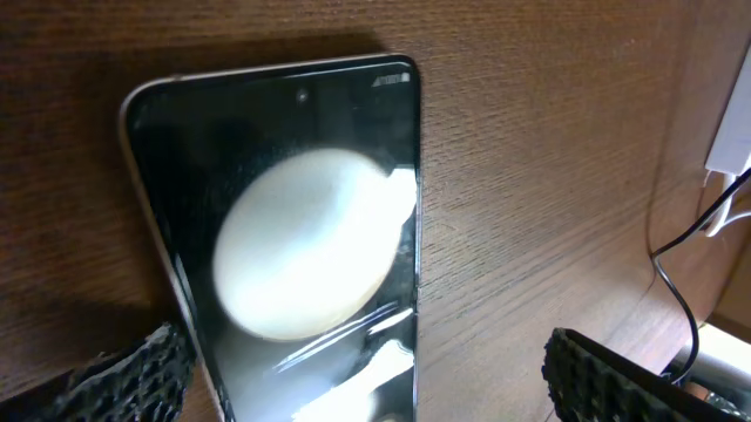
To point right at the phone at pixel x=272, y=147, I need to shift 0.9 inches left and 1.9 inches up.
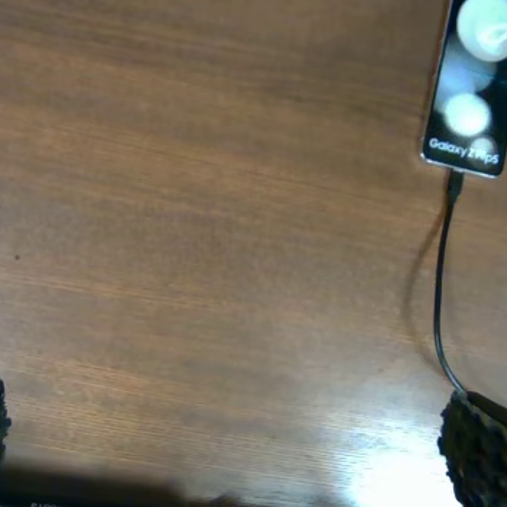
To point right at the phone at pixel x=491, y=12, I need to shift 8.2 inches right and 3.0 inches up.
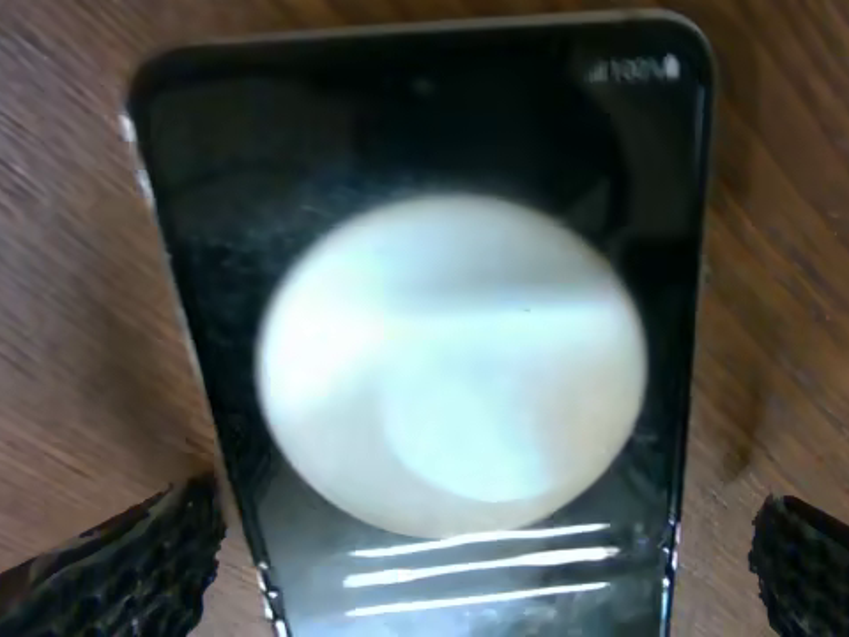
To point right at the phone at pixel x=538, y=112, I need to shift 0.2 inches right and 2.5 inches up.
